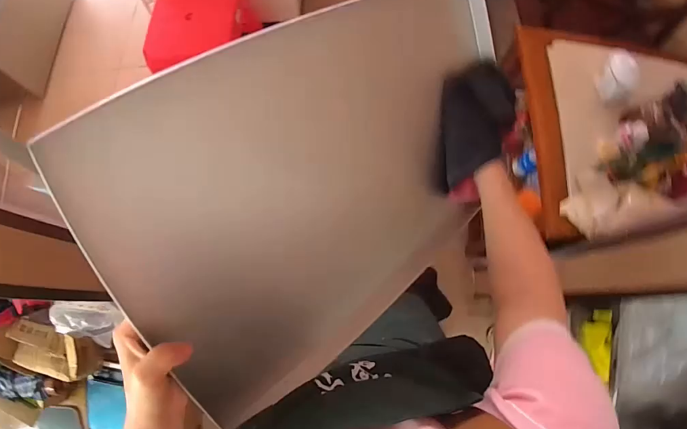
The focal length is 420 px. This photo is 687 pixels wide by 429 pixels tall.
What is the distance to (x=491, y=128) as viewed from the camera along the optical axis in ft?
1.86

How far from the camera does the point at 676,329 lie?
57.1 centimetres

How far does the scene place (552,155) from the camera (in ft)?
2.65

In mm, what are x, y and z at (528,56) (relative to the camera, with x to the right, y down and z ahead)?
(436, -361, 852)

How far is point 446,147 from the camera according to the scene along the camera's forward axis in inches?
22.30

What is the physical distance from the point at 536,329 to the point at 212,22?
123.5cm

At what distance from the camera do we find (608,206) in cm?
65.7

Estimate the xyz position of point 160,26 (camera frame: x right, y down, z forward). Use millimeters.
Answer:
(-587, -590, 1136)

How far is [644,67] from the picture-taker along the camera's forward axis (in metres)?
0.98

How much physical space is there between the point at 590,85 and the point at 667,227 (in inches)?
16.39

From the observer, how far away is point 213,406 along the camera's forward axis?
0.41m

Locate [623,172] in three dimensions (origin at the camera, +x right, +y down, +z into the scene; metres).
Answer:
(0.516, -0.064, 0.639)

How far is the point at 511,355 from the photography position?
328 millimetres

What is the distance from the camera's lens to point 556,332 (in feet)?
1.04
